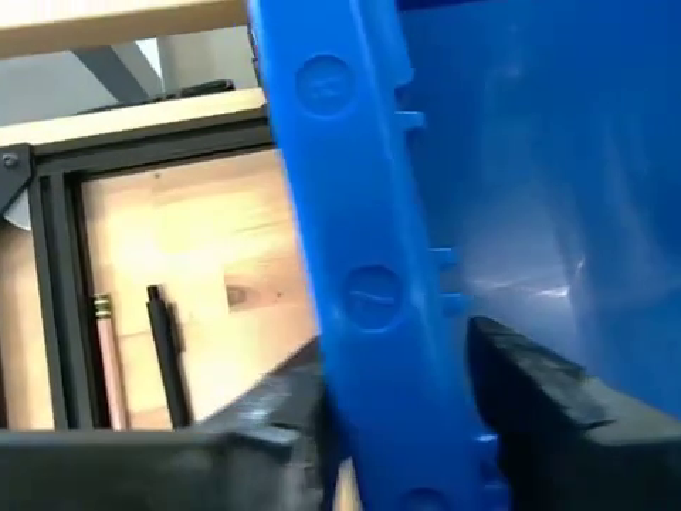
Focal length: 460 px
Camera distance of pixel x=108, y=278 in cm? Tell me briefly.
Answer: Close to 29.1 cm.
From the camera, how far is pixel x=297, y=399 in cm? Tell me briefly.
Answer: About 6.7 cm.
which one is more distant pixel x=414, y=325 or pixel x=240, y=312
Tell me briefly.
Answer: Probably pixel x=240, y=312.
